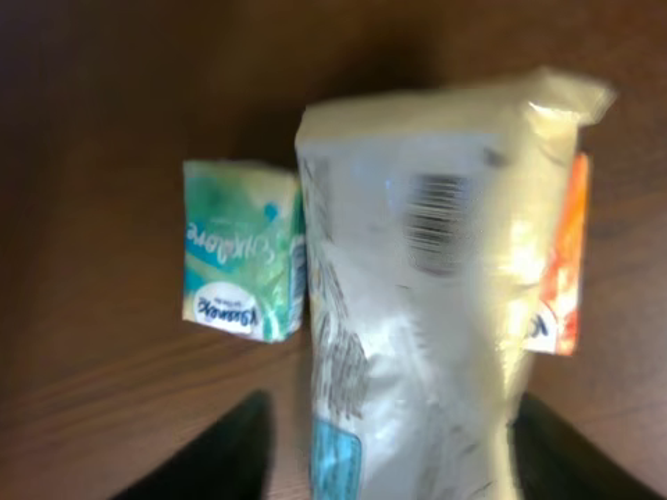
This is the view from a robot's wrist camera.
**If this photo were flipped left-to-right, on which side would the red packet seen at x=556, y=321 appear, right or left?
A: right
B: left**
B

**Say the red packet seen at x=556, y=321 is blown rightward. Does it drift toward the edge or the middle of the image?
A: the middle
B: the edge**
B

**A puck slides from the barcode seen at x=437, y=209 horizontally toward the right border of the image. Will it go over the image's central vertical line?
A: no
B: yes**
A

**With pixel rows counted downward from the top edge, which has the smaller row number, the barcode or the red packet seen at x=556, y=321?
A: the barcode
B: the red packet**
A

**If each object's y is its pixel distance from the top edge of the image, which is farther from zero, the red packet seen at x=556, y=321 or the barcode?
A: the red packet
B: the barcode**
A

